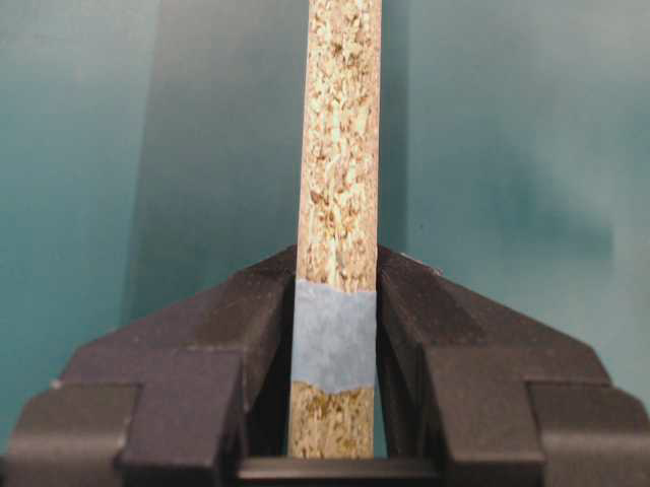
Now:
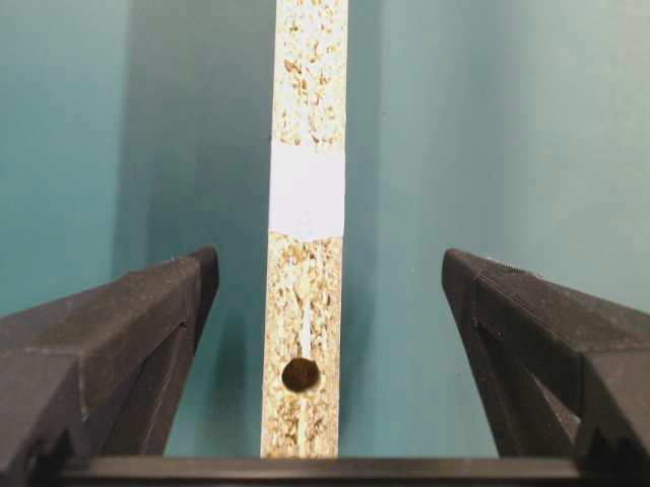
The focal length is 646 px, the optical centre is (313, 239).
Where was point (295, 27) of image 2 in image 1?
[322, 156]
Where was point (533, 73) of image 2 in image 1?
[570, 188]
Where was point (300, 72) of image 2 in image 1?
[327, 204]
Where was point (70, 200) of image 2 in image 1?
[74, 321]
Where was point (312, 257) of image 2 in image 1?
[339, 410]
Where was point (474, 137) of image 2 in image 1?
[508, 256]
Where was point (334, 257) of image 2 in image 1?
[364, 410]
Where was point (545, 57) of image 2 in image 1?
[582, 171]
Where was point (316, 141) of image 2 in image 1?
[344, 279]
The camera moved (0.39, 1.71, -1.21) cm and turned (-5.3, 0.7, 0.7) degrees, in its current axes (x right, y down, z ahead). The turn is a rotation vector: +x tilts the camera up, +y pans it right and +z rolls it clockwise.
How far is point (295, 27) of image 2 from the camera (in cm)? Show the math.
Same point in image 1: (322, 156)
Lens distortion: small
Without the rotation = (322, 156) rotated by (5.3, -0.7, -0.7) degrees = (313, 94)
Parallax in y = 94 - 27 = 67 px
Pixels from centre = 94 - 239 = -145 px
Depth = (focal length × move down - pixels from centre × move ahead) / parallax = (646 × 1.71 - (-145) × (-1.21)) / 67 = (1104.66 - 175.45) / 67 = 929.21 / 67 = 13.9 cm
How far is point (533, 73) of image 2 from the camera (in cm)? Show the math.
Same point in image 1: (570, 188)
Lens distortion: small
Without the rotation = (570, 188) rotated by (5.3, -0.7, -0.7) degrees = (563, 125)
Parallax in y = 125 - 73 = 52 px
Pixels from centre = 125 - 239 = -114 px
Depth = (focal length × move down - pixels from centre × move ahead) / parallax = (646 × 1.71 - (-114) × (-1.21)) / 52 = (1104.66 - 137.94) / 52 = 966.72 / 52 = 18.6 cm
